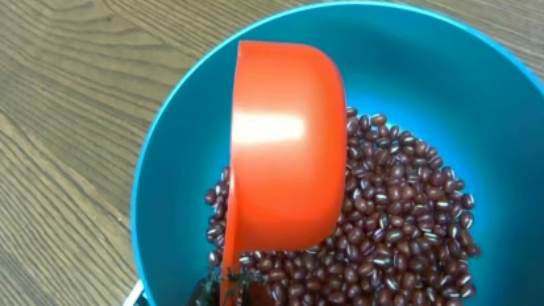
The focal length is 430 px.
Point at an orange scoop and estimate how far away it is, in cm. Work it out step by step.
Location: (287, 135)
Endpoints: (231, 181), (343, 188)
Size in pixels = √((343 - 231)² + (188 - 181)²) = 112 px
True size ≈ 2.8 cm
Depth = focal length · true size / size in pixels = 430 · 2.8 / 112 = 10.8 cm
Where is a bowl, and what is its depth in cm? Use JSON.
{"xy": [431, 73], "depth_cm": 19.4}
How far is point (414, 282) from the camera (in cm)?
18.3
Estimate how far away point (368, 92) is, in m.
0.224
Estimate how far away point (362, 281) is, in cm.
19.0
